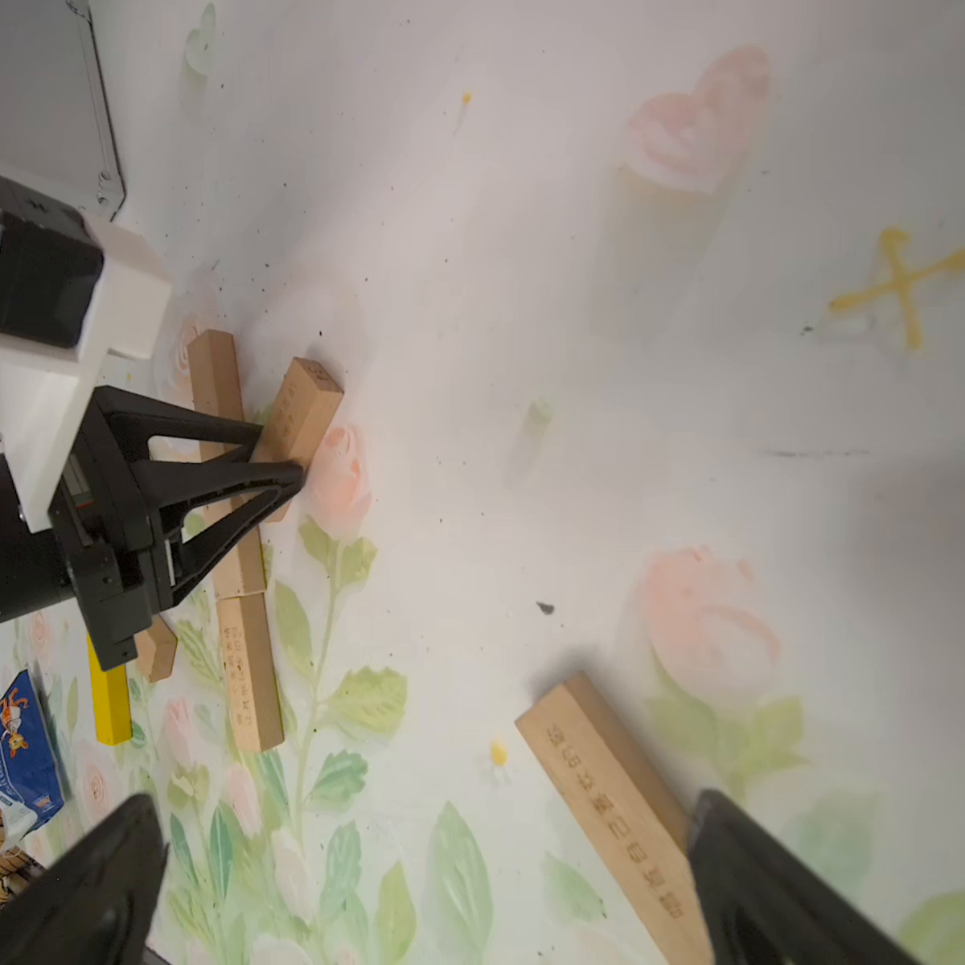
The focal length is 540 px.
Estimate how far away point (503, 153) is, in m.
0.19
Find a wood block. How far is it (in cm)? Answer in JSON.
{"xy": [112, 698], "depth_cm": 40.6}
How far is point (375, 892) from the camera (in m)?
0.25
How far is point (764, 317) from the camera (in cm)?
14.4
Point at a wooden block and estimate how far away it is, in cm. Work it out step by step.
Location: (626, 809)
Edge pixels: (595, 848), (675, 797)
Apparent size = √((675 − 595)² + (848 − 797)²) = 95 px
Real size ≈ 2.8 cm
Distance from the camera = focal length × real size ÷ apparent size = 540 × 2.8 ÷ 95 = 15.9 cm
